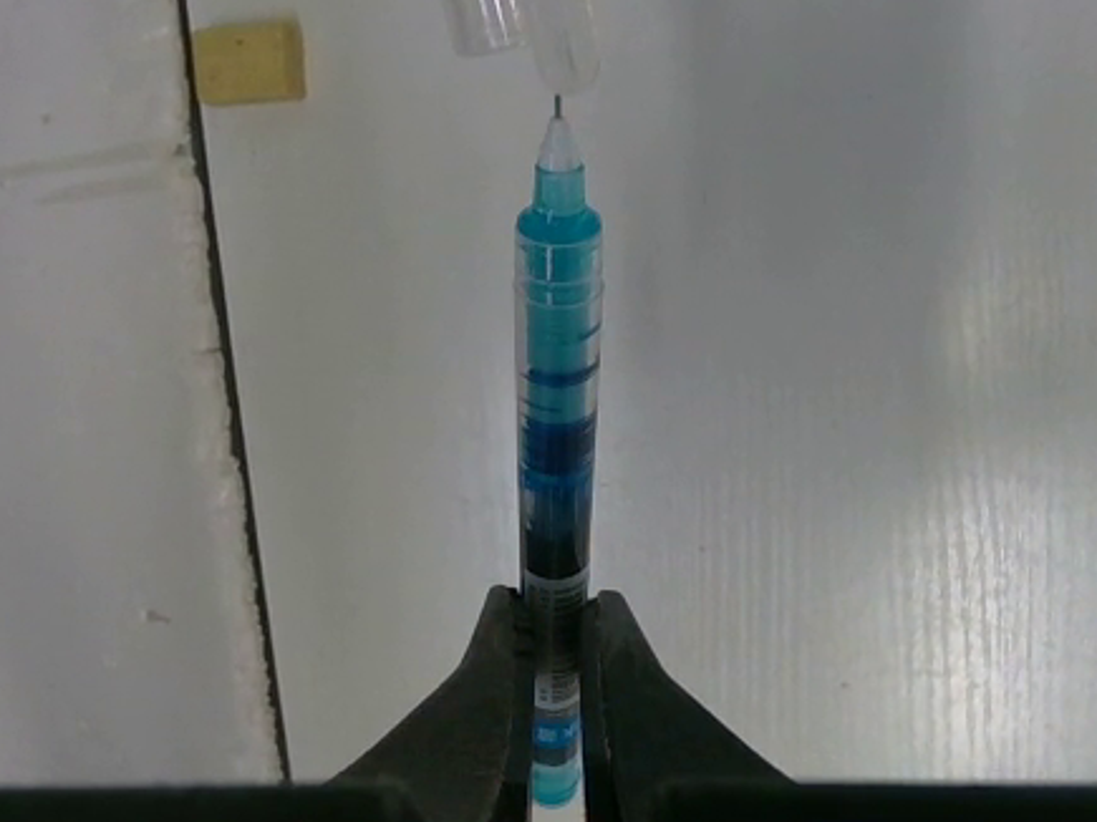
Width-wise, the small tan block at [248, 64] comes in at 2 cm.
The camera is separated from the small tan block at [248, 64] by 30 cm.
